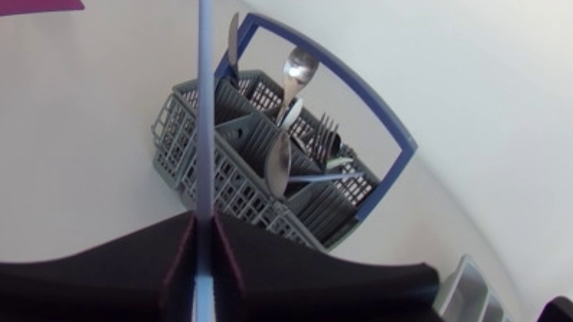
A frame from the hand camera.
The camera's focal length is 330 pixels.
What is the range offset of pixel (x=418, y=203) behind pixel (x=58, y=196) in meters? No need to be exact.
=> around 0.35 metres
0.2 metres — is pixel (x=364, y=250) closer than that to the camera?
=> no
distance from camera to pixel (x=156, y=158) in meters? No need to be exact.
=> around 0.37 metres
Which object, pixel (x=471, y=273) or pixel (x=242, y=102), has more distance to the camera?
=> pixel (x=471, y=273)
